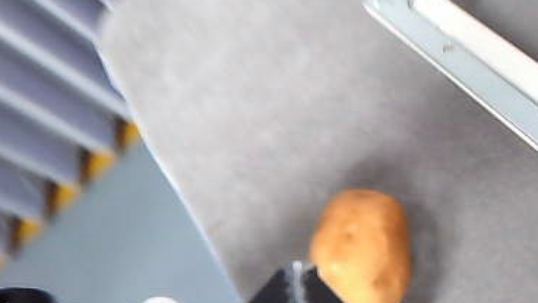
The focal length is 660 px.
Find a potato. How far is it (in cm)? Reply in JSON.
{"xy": [358, 249], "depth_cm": 39.8}
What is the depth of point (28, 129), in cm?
173.9
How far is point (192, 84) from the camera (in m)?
0.614
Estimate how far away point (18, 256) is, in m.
1.952
